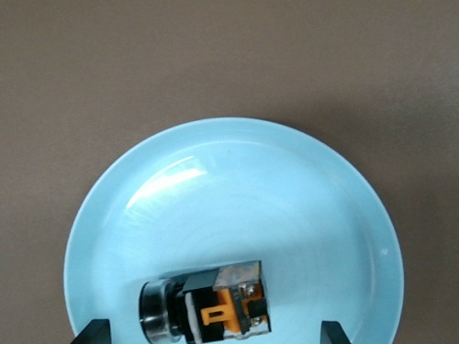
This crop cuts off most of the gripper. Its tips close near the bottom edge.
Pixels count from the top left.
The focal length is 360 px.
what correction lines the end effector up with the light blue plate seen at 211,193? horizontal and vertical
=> left: 0.4cm, up: 6.6cm
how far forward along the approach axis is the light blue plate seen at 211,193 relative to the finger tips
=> 3.9cm
